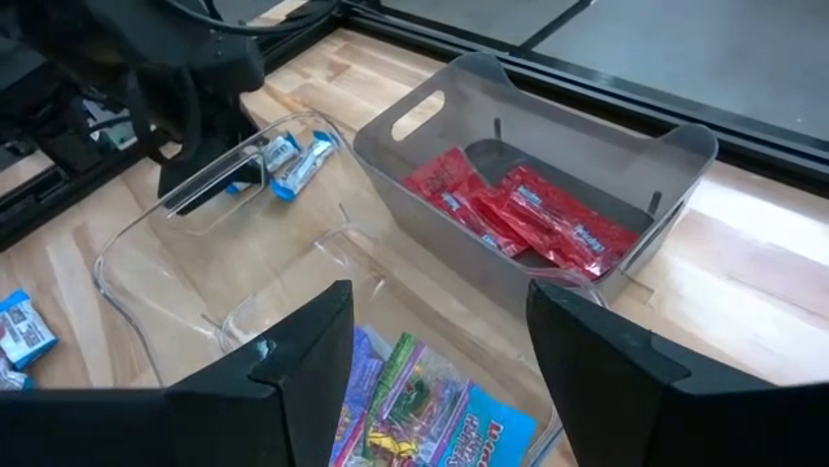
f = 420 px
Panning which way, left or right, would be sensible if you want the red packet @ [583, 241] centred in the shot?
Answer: right
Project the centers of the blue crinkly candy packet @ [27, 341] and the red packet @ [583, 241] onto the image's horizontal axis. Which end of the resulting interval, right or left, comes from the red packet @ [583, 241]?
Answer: right
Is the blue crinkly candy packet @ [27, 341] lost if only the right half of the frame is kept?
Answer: yes
